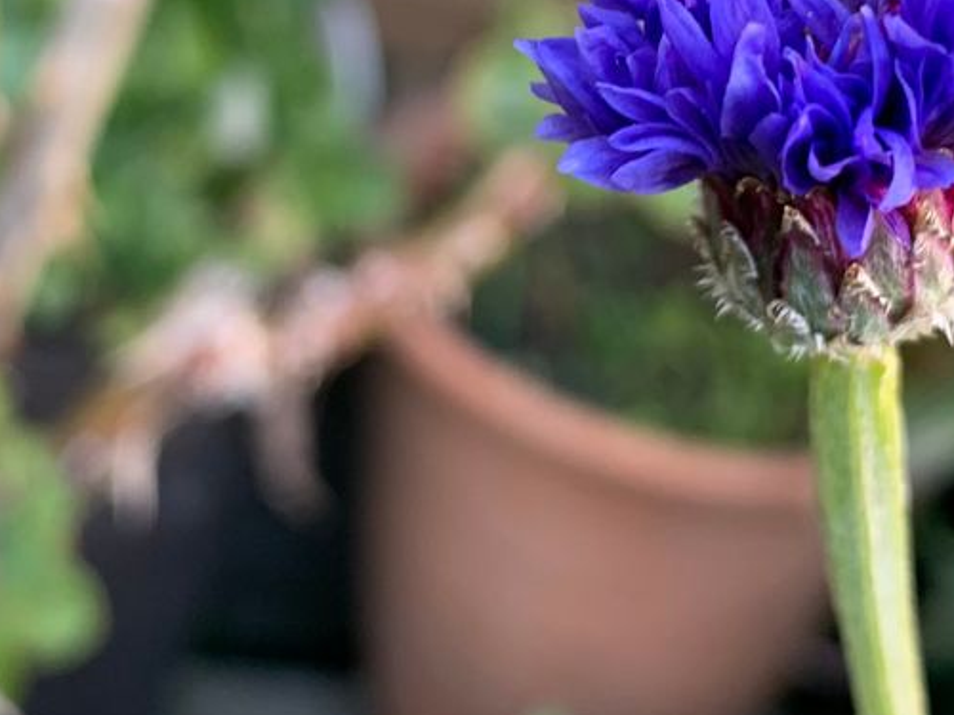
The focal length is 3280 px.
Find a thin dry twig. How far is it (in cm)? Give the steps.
Location: (290, 328)
Edge pixels: (65, 450), (556, 182)
Span in pixels = √((556 − 65)² + (450 − 182)²) = 559 px
Real span ≈ 9.0 cm
Distance from the camera = focal length × real span / span in pixels = 3280 × 9.0 / 559 = 52.8 cm
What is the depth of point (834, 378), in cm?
33.7
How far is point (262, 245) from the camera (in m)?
0.575
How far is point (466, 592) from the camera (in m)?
0.628
